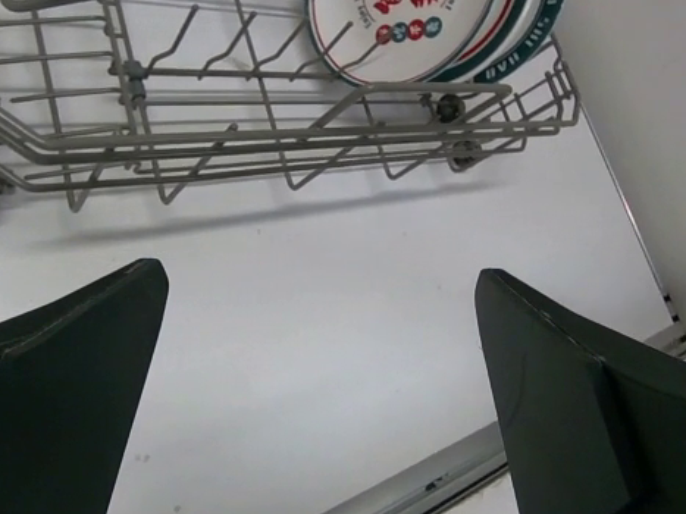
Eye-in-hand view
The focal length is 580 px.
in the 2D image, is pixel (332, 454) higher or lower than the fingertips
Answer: lower
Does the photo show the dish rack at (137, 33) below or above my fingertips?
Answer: above
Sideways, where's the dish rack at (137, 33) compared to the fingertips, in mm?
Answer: left by 165 mm
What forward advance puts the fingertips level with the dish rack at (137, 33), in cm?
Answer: 33.1 cm
